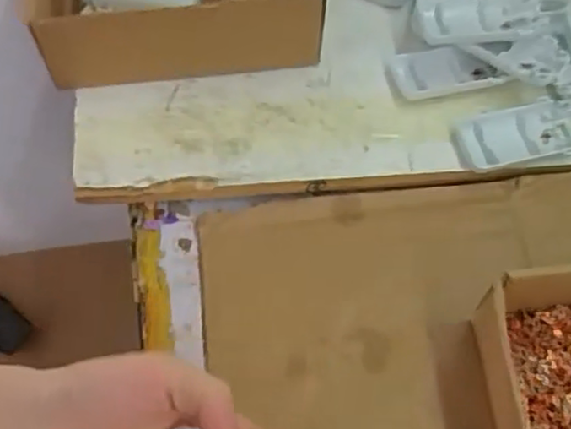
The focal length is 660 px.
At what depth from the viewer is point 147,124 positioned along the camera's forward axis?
497 millimetres

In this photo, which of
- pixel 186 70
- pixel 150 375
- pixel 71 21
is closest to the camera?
pixel 150 375

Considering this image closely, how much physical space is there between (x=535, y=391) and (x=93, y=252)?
0.66 metres

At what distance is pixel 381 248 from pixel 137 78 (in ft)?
0.73

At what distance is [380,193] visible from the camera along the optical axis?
0.49 metres

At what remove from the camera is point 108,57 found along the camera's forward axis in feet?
1.59

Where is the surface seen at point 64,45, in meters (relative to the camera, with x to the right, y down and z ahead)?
(-0.154, -0.117, 0.471)

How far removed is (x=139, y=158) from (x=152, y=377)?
21.6cm

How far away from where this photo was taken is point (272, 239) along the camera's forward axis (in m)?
0.46

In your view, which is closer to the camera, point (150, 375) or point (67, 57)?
point (150, 375)

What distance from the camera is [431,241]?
468 mm

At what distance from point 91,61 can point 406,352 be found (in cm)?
30.2

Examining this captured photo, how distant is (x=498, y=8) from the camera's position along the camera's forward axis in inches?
20.37

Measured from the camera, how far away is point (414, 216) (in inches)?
18.72

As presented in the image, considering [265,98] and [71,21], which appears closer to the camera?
[71,21]

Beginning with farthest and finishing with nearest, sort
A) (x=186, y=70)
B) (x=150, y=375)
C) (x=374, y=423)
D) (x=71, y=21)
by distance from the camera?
(x=186, y=70)
(x=71, y=21)
(x=374, y=423)
(x=150, y=375)

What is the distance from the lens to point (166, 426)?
1.037 ft

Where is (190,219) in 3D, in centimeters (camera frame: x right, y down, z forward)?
(-7.0, 0.4, 48.7)

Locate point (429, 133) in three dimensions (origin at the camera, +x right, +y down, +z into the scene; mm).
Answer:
(108, -60, 499)

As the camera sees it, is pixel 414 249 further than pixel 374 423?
Yes

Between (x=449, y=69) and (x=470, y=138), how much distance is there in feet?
0.21

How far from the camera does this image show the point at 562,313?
16.38 inches

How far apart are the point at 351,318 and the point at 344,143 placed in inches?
5.21
